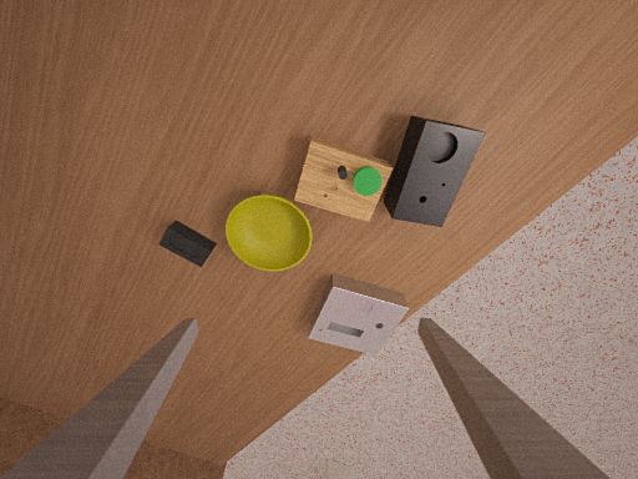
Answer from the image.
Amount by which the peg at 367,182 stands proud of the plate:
0.013 meters
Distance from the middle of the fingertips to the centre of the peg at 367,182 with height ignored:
0.061 meters
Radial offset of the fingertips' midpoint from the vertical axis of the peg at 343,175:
0.028 meters
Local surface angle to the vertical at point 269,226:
90°
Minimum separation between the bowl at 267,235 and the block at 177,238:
0.040 meters
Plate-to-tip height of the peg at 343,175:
0.024 meters
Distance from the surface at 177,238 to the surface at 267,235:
0.131 meters
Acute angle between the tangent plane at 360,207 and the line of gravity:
90°
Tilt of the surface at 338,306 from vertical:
90°
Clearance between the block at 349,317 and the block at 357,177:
0.120 meters
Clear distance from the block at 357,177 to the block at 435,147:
0.012 meters
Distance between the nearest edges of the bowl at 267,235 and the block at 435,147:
0.106 meters
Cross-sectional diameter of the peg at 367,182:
0.034 meters
